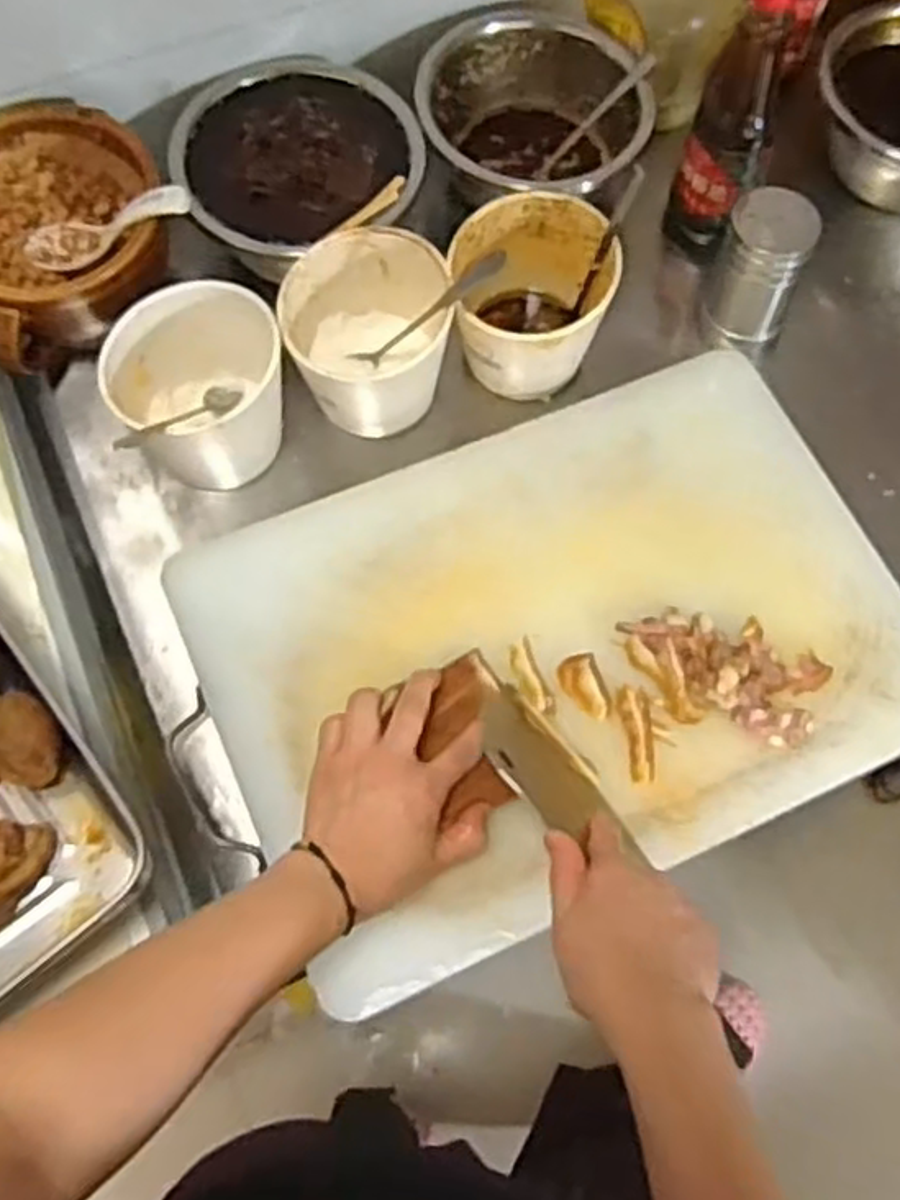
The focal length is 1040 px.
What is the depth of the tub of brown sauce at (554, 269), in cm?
74.9
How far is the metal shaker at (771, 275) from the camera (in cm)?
75.5
